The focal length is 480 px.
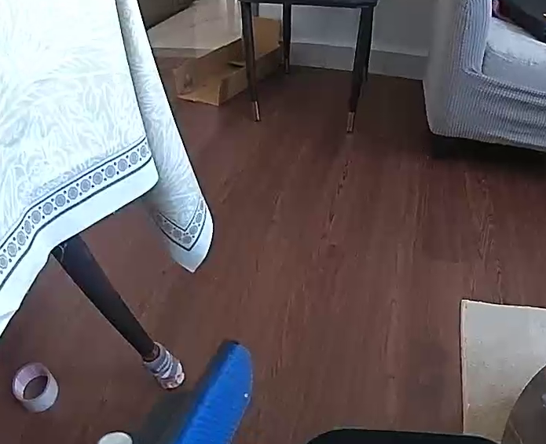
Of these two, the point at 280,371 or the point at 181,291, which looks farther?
the point at 181,291

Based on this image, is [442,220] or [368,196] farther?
[368,196]

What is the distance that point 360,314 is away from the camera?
35.48 inches

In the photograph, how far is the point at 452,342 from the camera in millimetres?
827

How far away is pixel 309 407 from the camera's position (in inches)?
29.82

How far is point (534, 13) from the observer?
1.123 metres

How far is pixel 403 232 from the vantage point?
3.513 ft

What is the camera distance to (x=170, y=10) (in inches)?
99.32

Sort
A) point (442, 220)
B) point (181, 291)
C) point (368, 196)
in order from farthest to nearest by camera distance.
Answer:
point (368, 196), point (442, 220), point (181, 291)

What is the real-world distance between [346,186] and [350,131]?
0.953 ft

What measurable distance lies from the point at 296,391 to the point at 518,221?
2.308 feet

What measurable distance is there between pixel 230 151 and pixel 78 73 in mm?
996

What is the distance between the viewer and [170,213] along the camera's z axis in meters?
0.553

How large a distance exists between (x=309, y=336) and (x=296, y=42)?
1286 mm

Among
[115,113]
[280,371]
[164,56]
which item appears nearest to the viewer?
[115,113]

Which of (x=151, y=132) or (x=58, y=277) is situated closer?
(x=151, y=132)

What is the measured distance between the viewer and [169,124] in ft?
1.644

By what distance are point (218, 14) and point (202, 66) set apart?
96.3 cm

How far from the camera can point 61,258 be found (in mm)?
562

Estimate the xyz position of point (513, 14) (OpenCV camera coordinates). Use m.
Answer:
(0.673, -0.623, 1.196)

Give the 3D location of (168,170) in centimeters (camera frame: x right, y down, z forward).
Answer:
(-11.5, -5.5, 51.7)

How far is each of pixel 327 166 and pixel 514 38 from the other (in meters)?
0.610

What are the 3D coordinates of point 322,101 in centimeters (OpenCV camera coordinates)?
(15.7, -40.4, 159.1)
